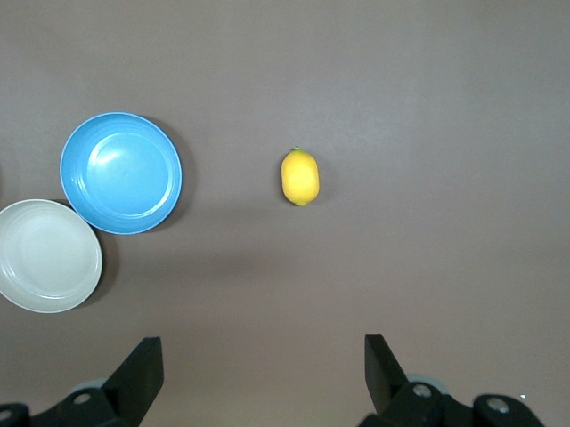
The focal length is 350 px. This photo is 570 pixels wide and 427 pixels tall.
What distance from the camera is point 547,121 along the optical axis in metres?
0.563

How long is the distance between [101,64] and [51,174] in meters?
0.204

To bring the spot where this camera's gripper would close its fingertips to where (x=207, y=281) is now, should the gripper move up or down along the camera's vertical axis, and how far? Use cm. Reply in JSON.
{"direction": "down", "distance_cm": 5.7}

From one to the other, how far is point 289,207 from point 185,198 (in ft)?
0.582

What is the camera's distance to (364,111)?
0.563 meters

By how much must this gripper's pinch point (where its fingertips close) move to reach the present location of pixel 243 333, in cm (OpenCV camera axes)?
(-6.7, 15.3, 45.4)

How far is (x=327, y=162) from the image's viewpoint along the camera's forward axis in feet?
1.888

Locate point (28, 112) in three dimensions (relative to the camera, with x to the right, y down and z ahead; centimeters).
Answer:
(-42.8, -17.0, 56.6)

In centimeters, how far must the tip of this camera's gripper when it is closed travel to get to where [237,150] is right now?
44.8

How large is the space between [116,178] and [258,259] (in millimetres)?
275

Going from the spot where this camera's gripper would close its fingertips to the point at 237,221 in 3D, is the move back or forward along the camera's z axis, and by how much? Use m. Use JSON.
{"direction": "forward", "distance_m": 0.426}

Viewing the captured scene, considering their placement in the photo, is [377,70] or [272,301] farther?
[272,301]

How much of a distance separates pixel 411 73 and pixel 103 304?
0.660m

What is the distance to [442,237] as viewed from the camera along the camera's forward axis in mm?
591

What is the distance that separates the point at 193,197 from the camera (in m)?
0.585

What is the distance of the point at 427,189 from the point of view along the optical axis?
0.580m

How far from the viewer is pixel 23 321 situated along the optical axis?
617 millimetres

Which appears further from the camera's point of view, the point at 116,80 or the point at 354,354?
the point at 354,354

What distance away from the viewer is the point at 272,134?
0.570 m

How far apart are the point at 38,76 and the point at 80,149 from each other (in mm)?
138

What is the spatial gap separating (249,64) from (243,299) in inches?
15.61

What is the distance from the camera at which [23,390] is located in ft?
2.089

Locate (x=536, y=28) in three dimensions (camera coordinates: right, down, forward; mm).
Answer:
(395, -297, 542)

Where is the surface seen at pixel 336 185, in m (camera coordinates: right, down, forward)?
(0.083, -0.050, 0.581)

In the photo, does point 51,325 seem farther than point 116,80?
Yes
